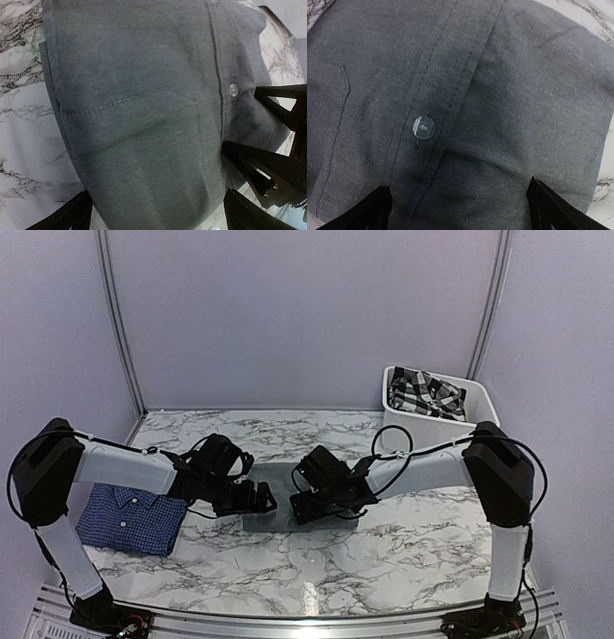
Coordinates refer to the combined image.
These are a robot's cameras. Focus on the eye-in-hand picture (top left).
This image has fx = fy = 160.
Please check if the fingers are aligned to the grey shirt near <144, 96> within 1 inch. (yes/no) No
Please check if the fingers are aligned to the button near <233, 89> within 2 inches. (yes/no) No
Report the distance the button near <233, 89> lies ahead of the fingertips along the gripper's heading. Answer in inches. 3.5 inches
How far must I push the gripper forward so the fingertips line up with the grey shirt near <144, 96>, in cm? 3.9 centimetres
